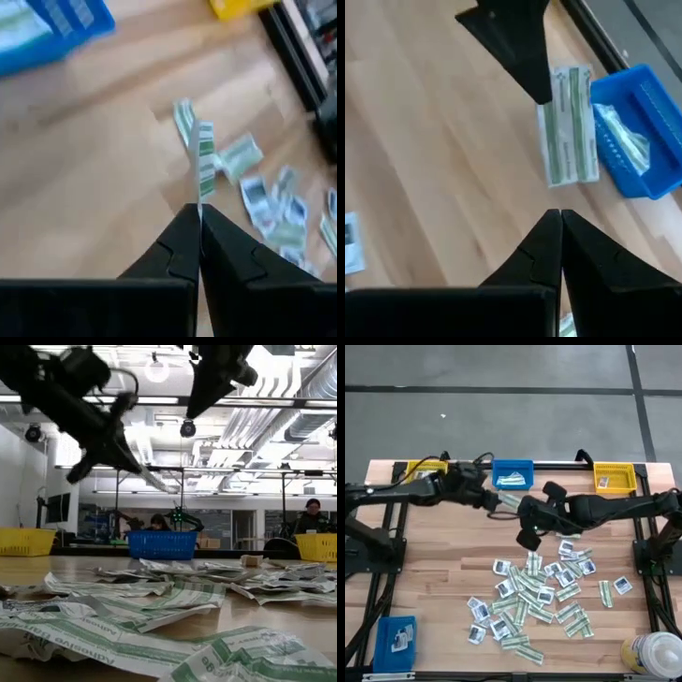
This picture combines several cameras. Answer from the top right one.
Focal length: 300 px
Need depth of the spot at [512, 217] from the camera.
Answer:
Approximately 33.1 centimeters.
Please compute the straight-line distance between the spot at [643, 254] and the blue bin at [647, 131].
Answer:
About 16.6 centimeters apart.
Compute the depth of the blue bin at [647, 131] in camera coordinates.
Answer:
That's 40.7 centimeters.
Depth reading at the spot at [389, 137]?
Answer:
Close to 33.5 centimeters.
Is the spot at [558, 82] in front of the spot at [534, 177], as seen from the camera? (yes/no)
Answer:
yes
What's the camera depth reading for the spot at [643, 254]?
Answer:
Roughly 34.7 centimeters.
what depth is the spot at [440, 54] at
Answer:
The depth is 38.6 centimeters.
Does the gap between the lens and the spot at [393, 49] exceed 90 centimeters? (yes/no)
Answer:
no
